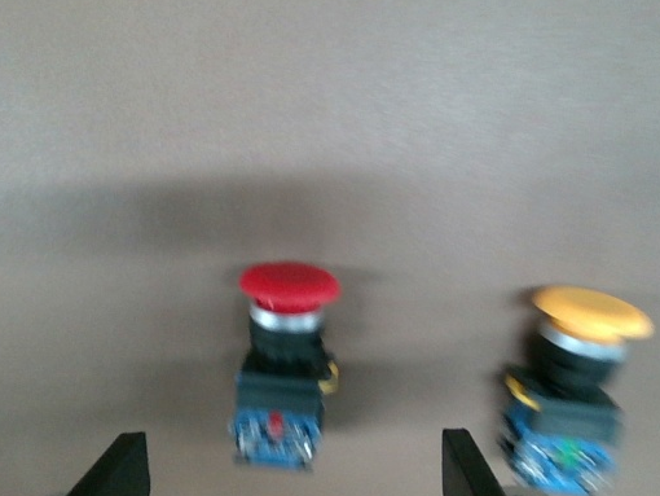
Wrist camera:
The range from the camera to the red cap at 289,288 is 18.5 cm.
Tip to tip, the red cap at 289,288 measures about 3.7 cm.
